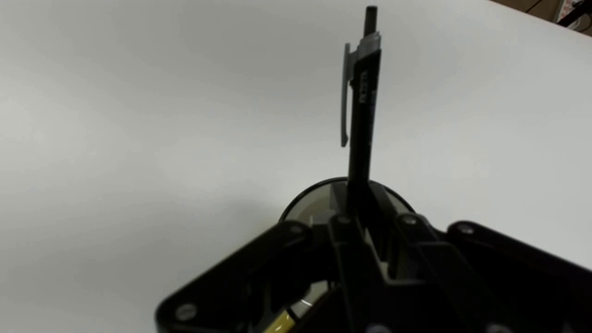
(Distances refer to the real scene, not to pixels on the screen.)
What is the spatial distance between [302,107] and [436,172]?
0.455 feet

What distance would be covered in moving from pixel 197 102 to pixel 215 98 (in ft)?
0.052

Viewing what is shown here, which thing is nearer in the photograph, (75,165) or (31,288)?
(31,288)

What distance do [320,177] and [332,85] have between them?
3.69 inches

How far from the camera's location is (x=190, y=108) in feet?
0.978

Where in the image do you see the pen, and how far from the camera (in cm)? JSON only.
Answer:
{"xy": [363, 115], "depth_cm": 15.9}

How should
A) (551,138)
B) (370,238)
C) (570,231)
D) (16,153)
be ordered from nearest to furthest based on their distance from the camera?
(370,238)
(16,153)
(570,231)
(551,138)

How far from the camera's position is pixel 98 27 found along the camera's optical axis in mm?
307

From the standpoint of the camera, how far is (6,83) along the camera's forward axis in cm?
28.1

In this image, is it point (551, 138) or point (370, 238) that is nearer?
point (370, 238)

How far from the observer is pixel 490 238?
0.115 meters

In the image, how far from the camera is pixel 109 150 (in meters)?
0.278

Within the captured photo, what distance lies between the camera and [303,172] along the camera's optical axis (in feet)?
0.973

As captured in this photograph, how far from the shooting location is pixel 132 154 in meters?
0.280

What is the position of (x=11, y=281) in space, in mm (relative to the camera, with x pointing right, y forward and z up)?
(-204, 242, -81)

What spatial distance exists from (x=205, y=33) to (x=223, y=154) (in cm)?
12.3

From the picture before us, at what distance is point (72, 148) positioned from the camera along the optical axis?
27.4 cm

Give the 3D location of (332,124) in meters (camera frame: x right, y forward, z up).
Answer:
(0.031, 0.314, 0.041)
